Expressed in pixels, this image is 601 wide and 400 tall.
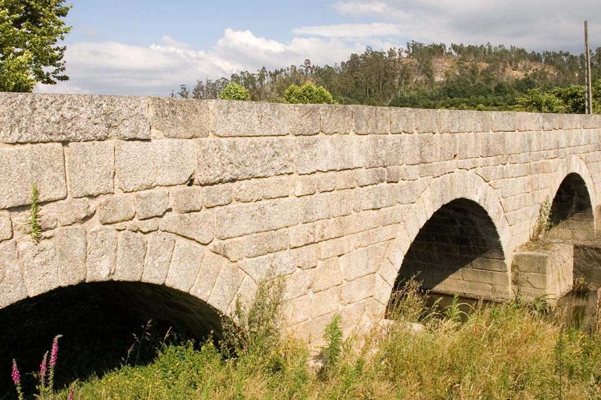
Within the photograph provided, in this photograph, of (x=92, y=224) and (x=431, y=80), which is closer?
(x=92, y=224)

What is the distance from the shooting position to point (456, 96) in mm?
50696

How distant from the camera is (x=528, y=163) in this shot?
952 centimetres

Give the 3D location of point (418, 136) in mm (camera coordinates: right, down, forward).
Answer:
(1321, -718, 6439)

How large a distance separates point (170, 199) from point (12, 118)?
3.77 ft

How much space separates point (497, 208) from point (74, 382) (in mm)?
6591

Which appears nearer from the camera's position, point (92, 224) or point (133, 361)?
point (92, 224)

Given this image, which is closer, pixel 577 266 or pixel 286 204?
pixel 286 204

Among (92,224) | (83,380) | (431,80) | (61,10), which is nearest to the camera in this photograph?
(92,224)

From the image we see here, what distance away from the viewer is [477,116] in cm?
772

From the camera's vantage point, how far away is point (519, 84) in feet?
184

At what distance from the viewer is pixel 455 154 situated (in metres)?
7.24

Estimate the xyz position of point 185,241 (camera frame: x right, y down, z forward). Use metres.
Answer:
(-0.79, 0.28, 3.85)

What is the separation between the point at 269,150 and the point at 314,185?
68 centimetres

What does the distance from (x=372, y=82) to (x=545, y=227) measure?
42.6m

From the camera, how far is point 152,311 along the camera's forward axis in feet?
16.5

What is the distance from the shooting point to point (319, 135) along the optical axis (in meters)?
5.04

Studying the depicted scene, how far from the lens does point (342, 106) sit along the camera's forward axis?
205 inches

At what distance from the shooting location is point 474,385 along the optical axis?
170 inches

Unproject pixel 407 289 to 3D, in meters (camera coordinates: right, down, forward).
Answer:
(1.83, 1.53, 9.85)

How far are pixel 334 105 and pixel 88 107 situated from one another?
243cm

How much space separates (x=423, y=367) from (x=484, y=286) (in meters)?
5.72

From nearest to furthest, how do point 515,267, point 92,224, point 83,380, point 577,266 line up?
point 92,224 < point 83,380 < point 515,267 < point 577,266
